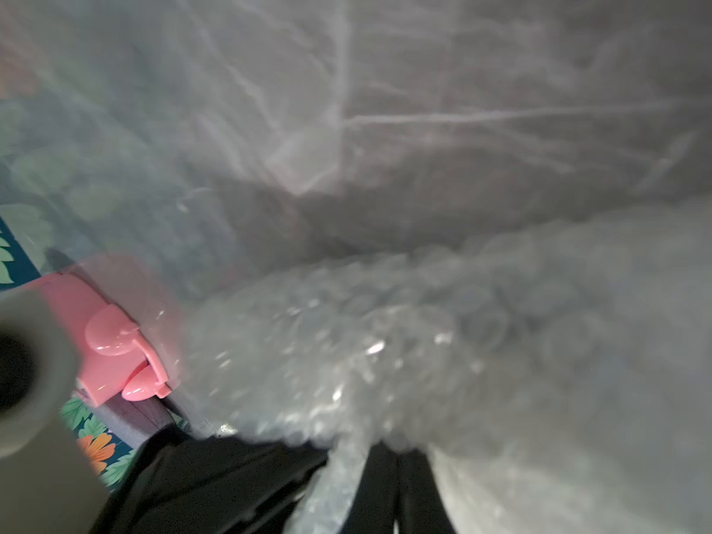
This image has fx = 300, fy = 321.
The real-world distance between the spot at pixel (364, 122) and the spot at pixel (70, 374) is approximately 11.2 cm.
The spot at pixel (61, 155) lies at roughly 15.6 cm from the camera.
The distance from the spot at pixel (442, 97) to the spot at pixel (61, 155) is 18.8 cm.
Comparing the spot at pixel (572, 62) and the spot at pixel (314, 168), the smaller distance from the camera belongs to the spot at pixel (572, 62).
